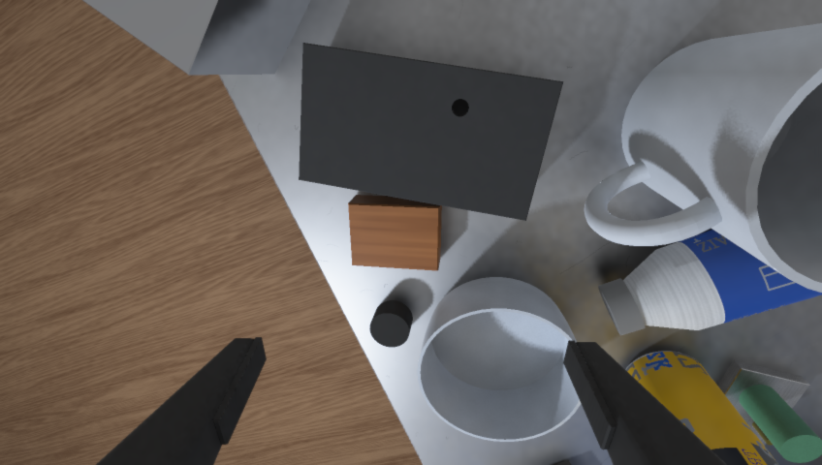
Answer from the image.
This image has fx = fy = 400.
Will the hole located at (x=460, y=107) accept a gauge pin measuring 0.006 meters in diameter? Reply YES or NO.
YES
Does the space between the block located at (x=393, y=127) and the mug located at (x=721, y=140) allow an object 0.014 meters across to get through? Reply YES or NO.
YES
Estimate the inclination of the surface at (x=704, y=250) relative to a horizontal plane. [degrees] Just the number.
71
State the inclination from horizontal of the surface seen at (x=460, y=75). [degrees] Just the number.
0
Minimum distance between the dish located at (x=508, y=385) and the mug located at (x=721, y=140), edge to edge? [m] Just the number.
0.062
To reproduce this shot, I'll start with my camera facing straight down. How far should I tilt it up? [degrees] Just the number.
23
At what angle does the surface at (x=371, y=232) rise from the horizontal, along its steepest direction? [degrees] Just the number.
0
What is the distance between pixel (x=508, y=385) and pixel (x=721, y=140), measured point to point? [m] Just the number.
0.215
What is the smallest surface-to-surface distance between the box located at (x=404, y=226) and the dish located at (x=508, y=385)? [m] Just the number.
0.022
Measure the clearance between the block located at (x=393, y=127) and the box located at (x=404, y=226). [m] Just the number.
0.008
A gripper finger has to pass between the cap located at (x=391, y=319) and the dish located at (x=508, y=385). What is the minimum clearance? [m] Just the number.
0.010
